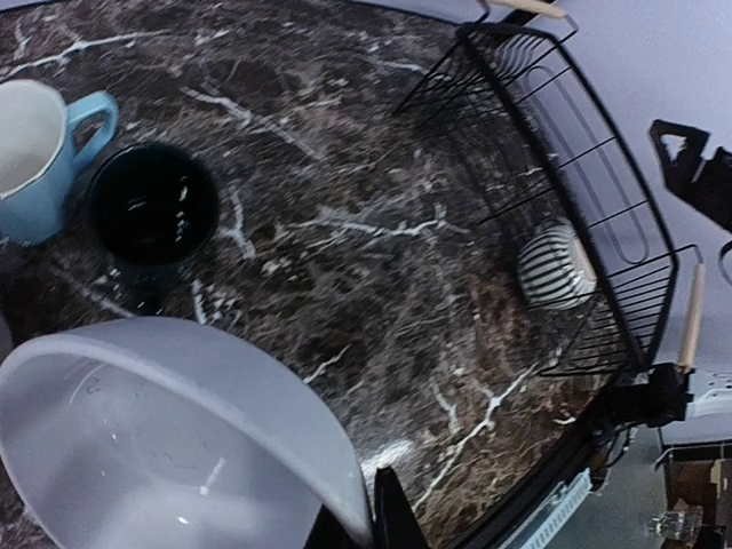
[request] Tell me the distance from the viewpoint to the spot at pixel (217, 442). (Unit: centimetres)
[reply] 11.5 centimetres
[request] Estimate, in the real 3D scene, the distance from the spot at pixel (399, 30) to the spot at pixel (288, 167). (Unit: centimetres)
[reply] 35.3 centimetres
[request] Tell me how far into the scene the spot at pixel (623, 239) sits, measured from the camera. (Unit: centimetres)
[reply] 62.5 centimetres
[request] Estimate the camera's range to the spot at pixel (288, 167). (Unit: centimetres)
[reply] 37.0 centimetres
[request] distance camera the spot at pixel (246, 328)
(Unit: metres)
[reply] 0.310 metres
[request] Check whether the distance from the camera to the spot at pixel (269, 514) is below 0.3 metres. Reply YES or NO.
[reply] YES
